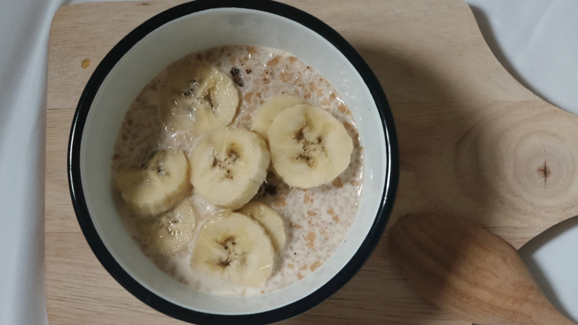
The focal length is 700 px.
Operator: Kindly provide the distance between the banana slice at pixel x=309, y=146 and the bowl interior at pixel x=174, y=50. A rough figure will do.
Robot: 63 millimeters
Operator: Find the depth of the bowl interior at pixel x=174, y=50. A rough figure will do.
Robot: 269 millimeters
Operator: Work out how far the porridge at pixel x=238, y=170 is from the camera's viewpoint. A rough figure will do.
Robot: 261 millimeters
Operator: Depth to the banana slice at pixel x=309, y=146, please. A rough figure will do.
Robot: 266 millimeters
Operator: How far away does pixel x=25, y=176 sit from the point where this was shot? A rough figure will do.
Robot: 311 millimeters
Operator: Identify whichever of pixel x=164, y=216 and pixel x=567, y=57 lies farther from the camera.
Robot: pixel x=567, y=57
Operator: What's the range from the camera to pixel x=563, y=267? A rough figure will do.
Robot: 308 millimeters
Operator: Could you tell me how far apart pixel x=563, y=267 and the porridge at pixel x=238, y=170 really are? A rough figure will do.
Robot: 153 millimeters
